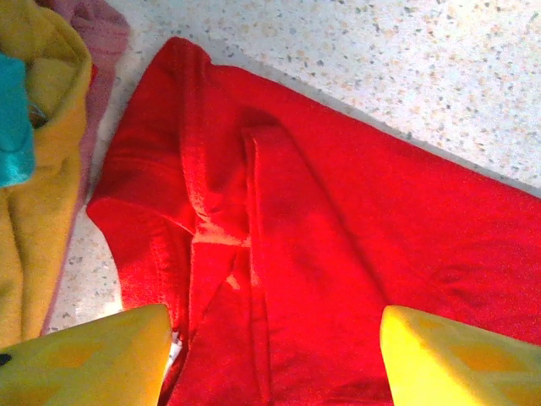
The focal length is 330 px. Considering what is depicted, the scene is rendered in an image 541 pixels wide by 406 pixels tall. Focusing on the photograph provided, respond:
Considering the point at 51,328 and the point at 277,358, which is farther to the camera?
the point at 277,358

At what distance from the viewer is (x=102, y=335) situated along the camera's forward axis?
7.2 centimetres

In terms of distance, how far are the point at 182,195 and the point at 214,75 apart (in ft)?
0.183

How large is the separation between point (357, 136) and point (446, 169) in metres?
0.065

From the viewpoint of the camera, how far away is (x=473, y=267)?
0.721 ft

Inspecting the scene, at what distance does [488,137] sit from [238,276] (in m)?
0.175

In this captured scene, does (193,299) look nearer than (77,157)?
No

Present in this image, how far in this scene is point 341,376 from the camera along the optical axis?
0.215 metres

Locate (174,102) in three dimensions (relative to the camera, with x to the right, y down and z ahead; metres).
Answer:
(-0.042, -0.044, 0.143)

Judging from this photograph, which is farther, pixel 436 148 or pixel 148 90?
pixel 436 148

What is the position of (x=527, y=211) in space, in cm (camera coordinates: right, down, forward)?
(17.4, 0.6, 21.9)

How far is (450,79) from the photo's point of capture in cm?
18.9

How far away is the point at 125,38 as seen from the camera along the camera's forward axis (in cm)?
13.9

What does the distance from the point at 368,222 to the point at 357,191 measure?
2.0 centimetres

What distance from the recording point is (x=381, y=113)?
0.183 meters

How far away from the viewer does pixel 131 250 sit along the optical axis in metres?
0.163

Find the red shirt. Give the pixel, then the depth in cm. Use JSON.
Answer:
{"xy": [338, 238], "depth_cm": 18.6}

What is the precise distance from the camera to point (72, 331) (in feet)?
0.241
